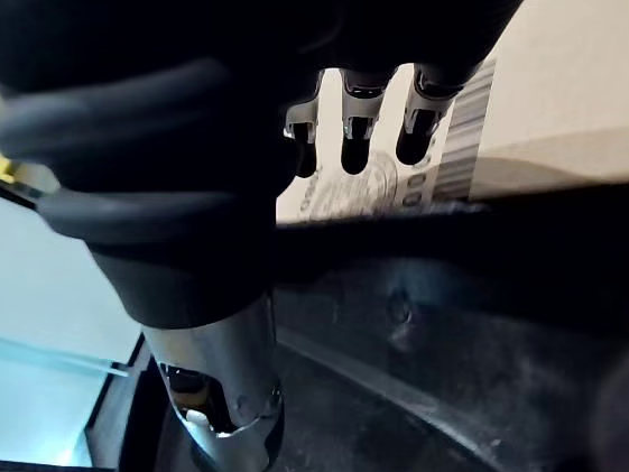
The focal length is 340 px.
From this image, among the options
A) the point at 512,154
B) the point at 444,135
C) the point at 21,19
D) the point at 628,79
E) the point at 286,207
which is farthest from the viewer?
the point at 286,207

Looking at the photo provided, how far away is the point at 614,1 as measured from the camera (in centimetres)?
11.8

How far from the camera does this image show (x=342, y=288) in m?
0.17

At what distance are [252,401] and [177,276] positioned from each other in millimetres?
36

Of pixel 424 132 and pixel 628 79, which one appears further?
pixel 424 132

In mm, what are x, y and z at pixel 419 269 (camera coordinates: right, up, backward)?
(46, -15, -147)

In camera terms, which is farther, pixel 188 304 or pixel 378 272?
pixel 378 272

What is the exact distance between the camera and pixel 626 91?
0.10 m

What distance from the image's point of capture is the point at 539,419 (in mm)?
102

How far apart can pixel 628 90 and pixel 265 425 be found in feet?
0.45

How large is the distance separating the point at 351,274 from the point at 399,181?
5.2 centimetres

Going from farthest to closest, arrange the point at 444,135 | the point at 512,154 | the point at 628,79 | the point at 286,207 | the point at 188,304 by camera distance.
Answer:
the point at 286,207
the point at 444,135
the point at 512,154
the point at 628,79
the point at 188,304

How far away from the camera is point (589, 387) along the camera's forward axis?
0.10 meters

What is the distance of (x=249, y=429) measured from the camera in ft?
0.25

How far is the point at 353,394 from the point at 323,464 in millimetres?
32

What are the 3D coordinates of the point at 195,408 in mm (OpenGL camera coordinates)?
(-25, -36, -69)

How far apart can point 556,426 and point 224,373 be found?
0.10 meters

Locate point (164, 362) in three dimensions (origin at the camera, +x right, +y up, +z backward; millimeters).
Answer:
(-30, -25, -66)

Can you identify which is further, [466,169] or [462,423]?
[466,169]

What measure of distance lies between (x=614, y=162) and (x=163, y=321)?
0.414 ft

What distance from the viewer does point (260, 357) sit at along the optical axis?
71 mm

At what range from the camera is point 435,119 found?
12.7 centimetres

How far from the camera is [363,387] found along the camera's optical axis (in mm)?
142
